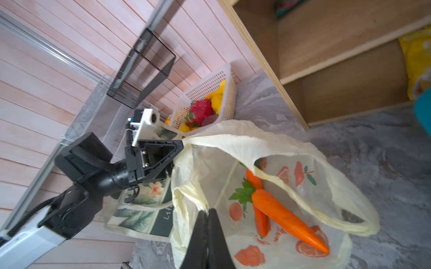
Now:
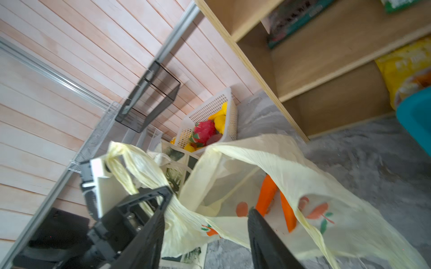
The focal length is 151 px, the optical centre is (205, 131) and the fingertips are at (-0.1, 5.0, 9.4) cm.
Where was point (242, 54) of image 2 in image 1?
[240, 25]
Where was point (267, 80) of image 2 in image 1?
[269, 58]
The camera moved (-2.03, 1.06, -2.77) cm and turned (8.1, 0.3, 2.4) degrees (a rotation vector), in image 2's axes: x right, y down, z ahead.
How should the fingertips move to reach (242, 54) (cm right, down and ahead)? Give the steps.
Match in image 1: (240, 25)
Lens distortion: small
With the camera's turn undone = (240, 25) rotated by (-8.1, -0.3, -2.4) degrees = (233, 53)
Disparity in x = 233 - 242 = -9 px, too small to triangulate
Depth ≈ 24.4 cm
Right of the camera ≈ 6.0 cm
Down from the camera ≈ -11.7 cm
From the fingertips = (right, down, depth) - fingertips = (6.0, -11.7, 24.4) - (-0.1, 5.0, 9.4) = (6.1, -16.7, 15.0) cm
Would the fingertips close on that exact spot? no
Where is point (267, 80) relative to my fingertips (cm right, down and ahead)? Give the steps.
Match in image 1: (269, 58)
Lens distortion: small
With the camera's turn undone = (269, 58) rotated by (-8.1, -0.3, -2.4) degrees = (262, 81)
Disparity in x = 262 - 267 = -5 px, too small to triangulate
Depth ≈ 28.8 cm
Right of the camera ≈ 12.0 cm
Down from the camera ≈ -9.3 cm
From the fingertips = (right, down, depth) - fingertips = (12.0, -9.3, 28.8) - (-0.1, 5.0, 9.4) = (12.1, -14.3, 19.4) cm
Would the fingertips close on that exact spot? no
